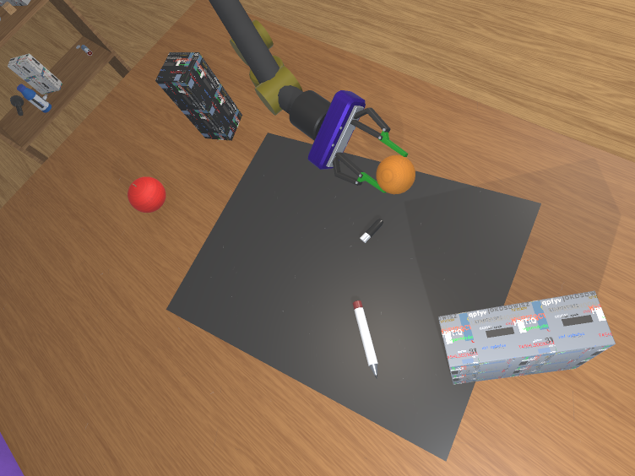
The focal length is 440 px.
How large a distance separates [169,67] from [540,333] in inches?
31.34

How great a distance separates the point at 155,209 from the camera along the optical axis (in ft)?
3.181

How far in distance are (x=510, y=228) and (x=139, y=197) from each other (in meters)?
0.732

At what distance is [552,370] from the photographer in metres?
0.631

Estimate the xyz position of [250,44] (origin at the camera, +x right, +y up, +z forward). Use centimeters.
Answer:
(-12.9, 37.0, 84.0)

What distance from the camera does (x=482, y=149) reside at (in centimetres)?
82.2

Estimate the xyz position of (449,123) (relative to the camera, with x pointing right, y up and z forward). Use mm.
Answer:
(257, 223, 864)

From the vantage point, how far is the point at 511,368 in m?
0.572

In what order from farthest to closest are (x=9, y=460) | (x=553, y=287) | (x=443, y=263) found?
(x=9, y=460) → (x=443, y=263) → (x=553, y=287)

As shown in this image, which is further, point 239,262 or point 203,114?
point 203,114

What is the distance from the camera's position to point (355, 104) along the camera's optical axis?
0.757 metres

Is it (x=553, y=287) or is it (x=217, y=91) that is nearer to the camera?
(x=553, y=287)

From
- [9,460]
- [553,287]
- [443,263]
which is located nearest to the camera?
[553,287]

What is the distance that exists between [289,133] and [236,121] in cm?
13.9

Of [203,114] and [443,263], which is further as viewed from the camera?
[203,114]

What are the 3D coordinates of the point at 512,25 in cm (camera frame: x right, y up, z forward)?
(74.9, 81.9, 170.7)

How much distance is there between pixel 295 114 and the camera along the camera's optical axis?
31.86 inches

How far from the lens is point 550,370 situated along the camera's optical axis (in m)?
0.629

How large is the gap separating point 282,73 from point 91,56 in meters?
1.466

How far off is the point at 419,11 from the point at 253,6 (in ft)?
2.803

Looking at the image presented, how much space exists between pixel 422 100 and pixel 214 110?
43.6cm

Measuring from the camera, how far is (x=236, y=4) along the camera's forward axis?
0.839m

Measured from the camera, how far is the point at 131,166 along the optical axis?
107.9cm
